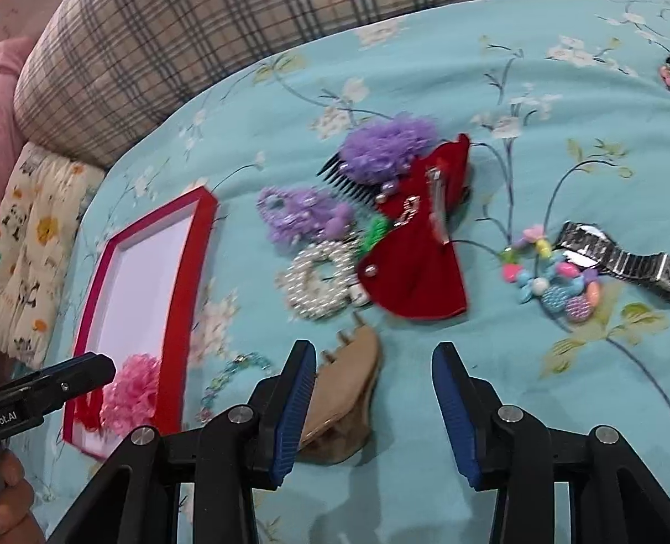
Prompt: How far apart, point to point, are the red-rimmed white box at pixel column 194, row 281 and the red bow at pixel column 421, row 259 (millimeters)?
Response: That's roughly 215 mm.

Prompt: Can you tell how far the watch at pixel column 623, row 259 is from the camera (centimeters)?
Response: Somewhere near 14 cm.

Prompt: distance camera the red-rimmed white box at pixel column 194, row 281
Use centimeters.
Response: It's roughly 30 cm from the lens.

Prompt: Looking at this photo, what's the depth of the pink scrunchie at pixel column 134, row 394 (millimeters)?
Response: 234 mm or so.

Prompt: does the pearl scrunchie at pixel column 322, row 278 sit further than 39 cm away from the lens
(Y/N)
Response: N.

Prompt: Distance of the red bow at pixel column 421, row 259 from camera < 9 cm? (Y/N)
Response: N.

